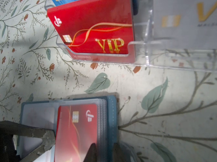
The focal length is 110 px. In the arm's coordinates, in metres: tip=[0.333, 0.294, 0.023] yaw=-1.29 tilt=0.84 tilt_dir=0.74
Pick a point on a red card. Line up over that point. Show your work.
Red card: at (77, 136)
Where the gripper would land: (104, 149)
Error right in the image ≈ -0.030 m
Error up in the image ≈ 0.010 m
Image right, in the arm's axes = (cos(yaw), sin(yaw)) = (cos(-1.29), sin(-1.29)) = (0.277, -0.961)
Image up, in the arm's axes = (-sin(yaw), cos(yaw)) = (0.961, 0.277)
Move = error right · image right + error up · image up = -0.030 · (0.277, -0.961) + 0.010 · (0.961, 0.277) = (0.001, 0.032) m
New position = tip + move = (0.333, 0.294) + (0.001, 0.032) = (0.334, 0.326) m
Distance to move = √(0.001² + 0.032²) = 0.032 m
Already lined up (within 0.02 m)? 0.032 ≥ 0.02, so no
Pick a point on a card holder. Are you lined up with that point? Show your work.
Card holder: at (111, 114)
Where the gripper would land: (104, 149)
Error right in the image ≈ 0.005 m
Error up in the image ≈ 0.029 m
Image right, in the arm's axes = (cos(yaw), sin(yaw)) = (cos(-1.29), sin(-1.29)) = (0.277, -0.961)
Image up, in the arm's axes = (-sin(yaw), cos(yaw)) = (0.961, 0.277)
Move = error right · image right + error up · image up = 0.005 · (0.277, -0.961) + 0.029 · (0.961, 0.277) = (0.029, 0.003) m
New position = tip + move = (0.333, 0.294) + (0.029, 0.003) = (0.362, 0.297) m
Distance to move = √(0.029² + 0.003²) = 0.029 m
Lined up (within 0.02 m)? 0.029 ≥ 0.02, so no
